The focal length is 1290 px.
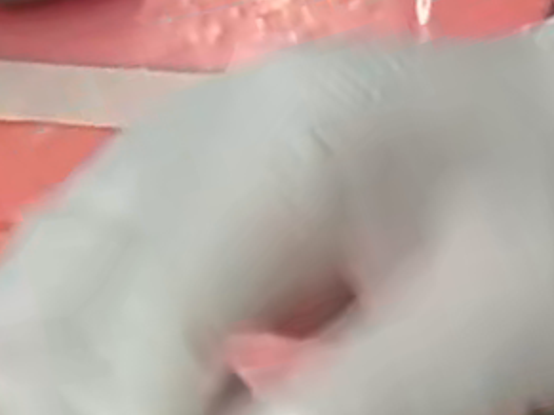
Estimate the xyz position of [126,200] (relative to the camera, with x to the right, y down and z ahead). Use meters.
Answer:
(-0.020, -0.001, 0.174)

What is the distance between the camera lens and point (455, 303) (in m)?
0.163

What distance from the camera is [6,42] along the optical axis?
0.348m

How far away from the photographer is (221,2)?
35.6 cm

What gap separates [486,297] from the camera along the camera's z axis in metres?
0.164

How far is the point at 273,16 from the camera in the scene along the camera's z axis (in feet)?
1.154

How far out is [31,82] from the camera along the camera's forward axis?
1.124 feet

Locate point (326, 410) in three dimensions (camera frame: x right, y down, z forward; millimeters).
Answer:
(6, 25, 160)

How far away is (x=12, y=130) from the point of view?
33.6 centimetres

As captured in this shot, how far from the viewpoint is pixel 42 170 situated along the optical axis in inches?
12.87

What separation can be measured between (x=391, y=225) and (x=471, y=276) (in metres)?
0.012

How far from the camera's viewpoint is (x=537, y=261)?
167mm

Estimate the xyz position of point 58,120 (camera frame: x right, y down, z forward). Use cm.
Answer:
(-5.6, -2.2, 33.6)
